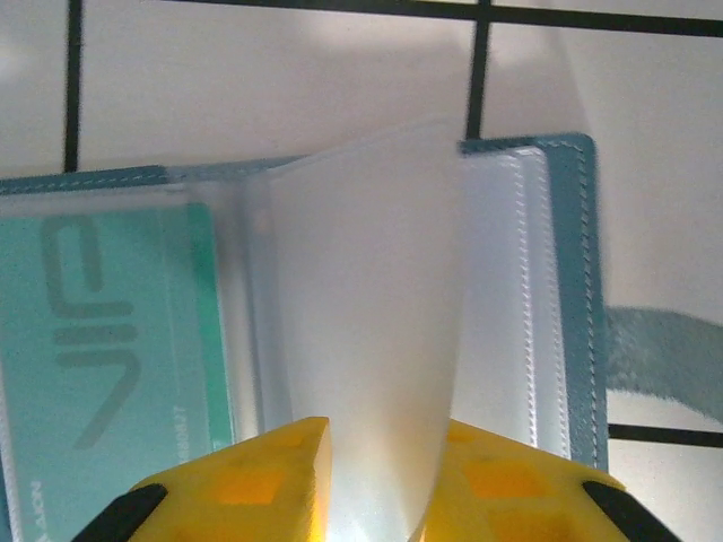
What's the depth to the card holder @ (571, 283), in mm?

approx. 109 millimetres

What is the true 3D distance from the card holder @ (571, 283) to the teal card @ (114, 328), in mm?

approx. 111 millimetres

the depth at the teal card @ (114, 328), in mm?

approx. 106 millimetres

please estimate depth for the spot at (670, 115)
Measure in mm.

approx. 107 millimetres

Along the viewing direction, how far away is the spot at (328, 36), in mm?

approx. 108 millimetres

Guess how far the spot at (663, 372) is from the lens. Measure in mm.

approx. 112 millimetres

